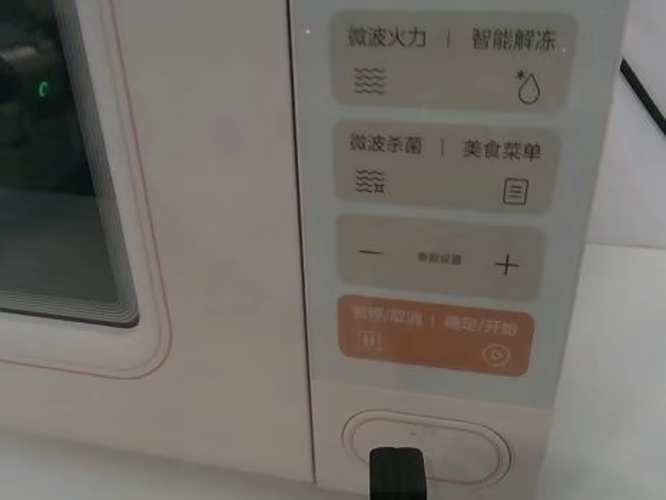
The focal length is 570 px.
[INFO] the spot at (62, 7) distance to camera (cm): 16
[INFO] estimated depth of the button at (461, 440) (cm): 18
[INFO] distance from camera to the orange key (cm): 17
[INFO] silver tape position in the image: Not found
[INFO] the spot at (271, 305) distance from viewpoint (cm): 18
